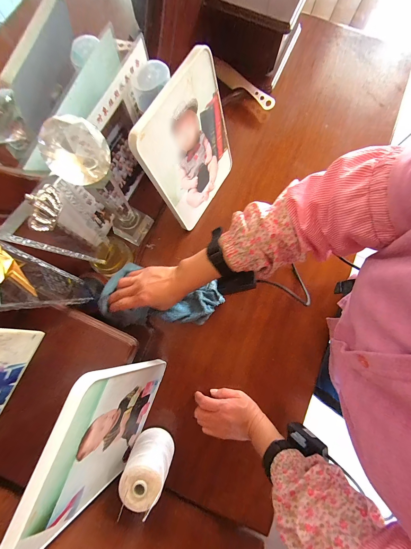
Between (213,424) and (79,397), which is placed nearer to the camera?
(79,397)

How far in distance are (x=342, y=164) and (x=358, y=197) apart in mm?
45

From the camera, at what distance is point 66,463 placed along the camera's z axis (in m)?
0.266

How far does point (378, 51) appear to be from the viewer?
64.5 cm

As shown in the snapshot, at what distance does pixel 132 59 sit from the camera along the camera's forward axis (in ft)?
1.226

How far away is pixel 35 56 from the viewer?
1.297 ft

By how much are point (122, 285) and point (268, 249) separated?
0.256 m

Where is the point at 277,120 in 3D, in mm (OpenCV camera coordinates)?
(178, -381, 590)

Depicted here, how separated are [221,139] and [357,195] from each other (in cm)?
33.1

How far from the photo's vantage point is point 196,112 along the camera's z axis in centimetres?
39.2

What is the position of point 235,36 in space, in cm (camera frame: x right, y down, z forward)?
(6.9, -55.5, 55.3)

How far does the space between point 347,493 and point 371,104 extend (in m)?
0.808

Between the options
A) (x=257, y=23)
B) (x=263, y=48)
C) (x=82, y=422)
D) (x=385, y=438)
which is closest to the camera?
(x=385, y=438)

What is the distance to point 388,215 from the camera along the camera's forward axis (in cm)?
22.8

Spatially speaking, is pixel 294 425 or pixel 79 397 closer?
pixel 79 397

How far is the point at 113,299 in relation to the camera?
421mm

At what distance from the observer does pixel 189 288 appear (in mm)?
402

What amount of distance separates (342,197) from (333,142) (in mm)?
433

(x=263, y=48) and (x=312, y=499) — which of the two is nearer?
(x=312, y=499)

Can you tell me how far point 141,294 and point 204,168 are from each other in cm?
28.2

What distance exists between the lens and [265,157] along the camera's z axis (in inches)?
22.65

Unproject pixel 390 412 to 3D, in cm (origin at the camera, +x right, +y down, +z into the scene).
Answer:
(16.1, 12.0, 20.6)

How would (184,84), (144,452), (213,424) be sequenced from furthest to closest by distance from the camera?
(213,424) → (144,452) → (184,84)
